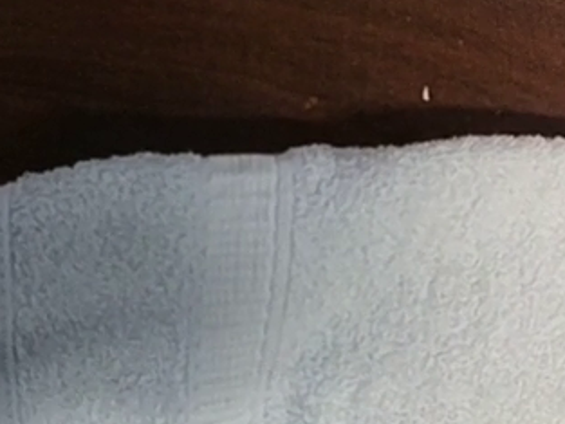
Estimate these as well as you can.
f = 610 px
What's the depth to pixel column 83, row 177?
13.4 centimeters.
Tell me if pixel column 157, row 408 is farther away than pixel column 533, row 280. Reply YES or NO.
NO.
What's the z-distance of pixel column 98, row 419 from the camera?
14.2 centimeters.
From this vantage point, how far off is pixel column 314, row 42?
17.7 centimeters.
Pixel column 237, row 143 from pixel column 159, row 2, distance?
4.6 centimeters.
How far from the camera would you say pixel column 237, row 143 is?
17.0 centimeters.
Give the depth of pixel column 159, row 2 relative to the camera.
16.4 centimeters.
